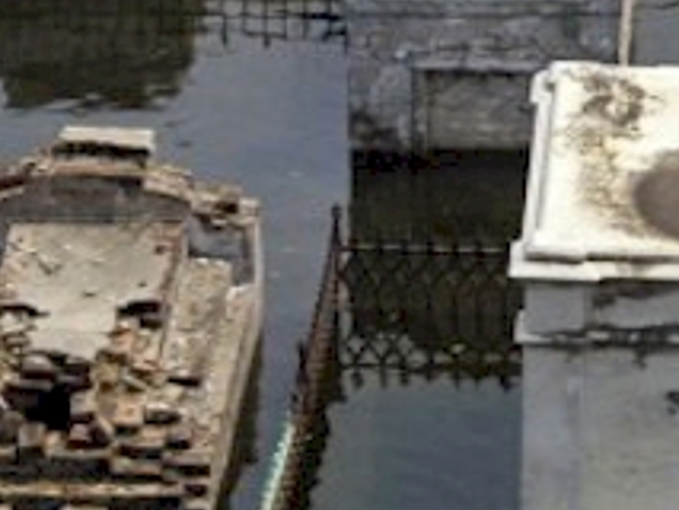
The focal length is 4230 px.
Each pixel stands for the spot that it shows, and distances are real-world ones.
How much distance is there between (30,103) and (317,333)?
805cm

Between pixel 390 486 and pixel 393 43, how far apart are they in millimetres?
6638

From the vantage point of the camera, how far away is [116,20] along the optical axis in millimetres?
40607

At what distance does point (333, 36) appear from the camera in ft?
130

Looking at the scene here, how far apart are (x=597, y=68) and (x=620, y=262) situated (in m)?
3.45

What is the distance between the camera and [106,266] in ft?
101

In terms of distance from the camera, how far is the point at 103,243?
102 ft

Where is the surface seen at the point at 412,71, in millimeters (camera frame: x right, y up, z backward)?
(616, 1540, -35483)

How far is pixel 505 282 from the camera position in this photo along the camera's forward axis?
1306 inches

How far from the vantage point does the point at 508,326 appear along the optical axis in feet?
107

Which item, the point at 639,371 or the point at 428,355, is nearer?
the point at 639,371

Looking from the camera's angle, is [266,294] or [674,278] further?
[266,294]

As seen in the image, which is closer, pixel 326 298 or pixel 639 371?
pixel 639 371

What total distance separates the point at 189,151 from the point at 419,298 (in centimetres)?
426

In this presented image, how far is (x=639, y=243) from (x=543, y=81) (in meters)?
2.91

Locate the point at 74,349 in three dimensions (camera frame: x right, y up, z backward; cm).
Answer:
(-183, -65, -2923)

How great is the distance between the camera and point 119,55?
39670 millimetres

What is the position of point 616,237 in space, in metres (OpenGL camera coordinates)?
(1.74, 0.11, -26.54)

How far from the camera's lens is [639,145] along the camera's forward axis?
28.0 meters

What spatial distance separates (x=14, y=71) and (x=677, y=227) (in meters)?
13.5

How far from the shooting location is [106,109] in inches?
1497
